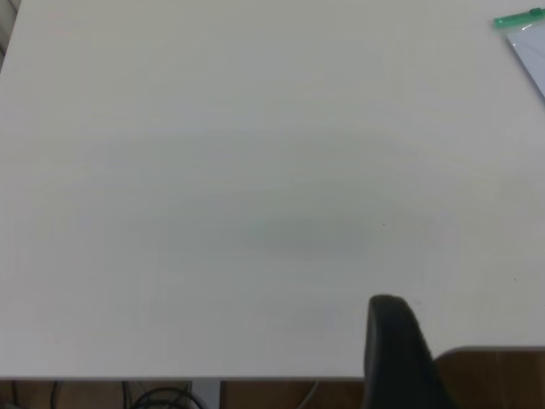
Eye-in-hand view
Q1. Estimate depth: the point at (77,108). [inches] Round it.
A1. 23 in

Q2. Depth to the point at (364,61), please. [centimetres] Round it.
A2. 59 cm

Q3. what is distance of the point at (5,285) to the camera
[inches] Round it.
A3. 20 in

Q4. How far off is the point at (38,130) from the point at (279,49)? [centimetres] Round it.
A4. 26 cm

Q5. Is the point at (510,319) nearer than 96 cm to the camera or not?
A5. yes

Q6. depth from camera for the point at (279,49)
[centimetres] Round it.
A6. 60 cm

